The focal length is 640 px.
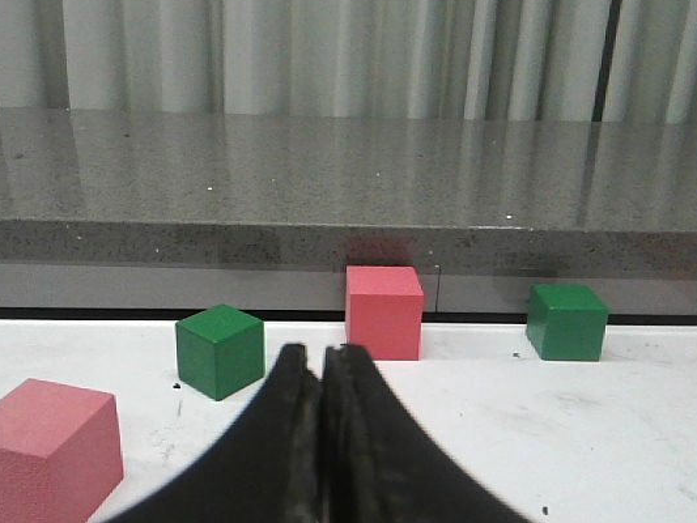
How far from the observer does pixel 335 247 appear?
568 mm

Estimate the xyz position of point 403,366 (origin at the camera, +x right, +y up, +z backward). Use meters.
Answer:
(0.044, -0.085, -0.524)

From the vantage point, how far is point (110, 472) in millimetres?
373

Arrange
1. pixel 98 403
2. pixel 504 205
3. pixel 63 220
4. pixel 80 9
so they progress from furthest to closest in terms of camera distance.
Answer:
pixel 80 9 > pixel 504 205 > pixel 63 220 > pixel 98 403

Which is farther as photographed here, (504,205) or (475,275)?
(504,205)

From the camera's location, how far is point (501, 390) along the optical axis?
19.56 inches

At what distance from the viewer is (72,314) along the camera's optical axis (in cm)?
59.1

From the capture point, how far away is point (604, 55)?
3.795 ft

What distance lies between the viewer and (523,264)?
22.87 inches

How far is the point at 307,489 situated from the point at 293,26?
1.157 meters

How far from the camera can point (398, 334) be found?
52.3 cm

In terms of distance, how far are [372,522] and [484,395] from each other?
438 mm

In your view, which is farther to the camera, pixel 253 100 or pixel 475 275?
pixel 253 100

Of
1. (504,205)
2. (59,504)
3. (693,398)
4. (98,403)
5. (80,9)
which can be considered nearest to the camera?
(59,504)

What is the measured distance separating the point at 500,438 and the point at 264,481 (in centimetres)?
39.8

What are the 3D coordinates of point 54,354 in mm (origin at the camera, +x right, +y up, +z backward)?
(-239, -76, -520)

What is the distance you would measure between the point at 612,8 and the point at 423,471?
1.232 m

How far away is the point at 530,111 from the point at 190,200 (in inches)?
30.48

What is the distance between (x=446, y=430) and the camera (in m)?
0.446

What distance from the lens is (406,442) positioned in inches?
3.33

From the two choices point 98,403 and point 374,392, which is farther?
point 98,403

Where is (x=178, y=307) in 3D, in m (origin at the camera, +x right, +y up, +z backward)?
(-0.157, -0.043, -0.592)

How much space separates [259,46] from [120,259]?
0.659m
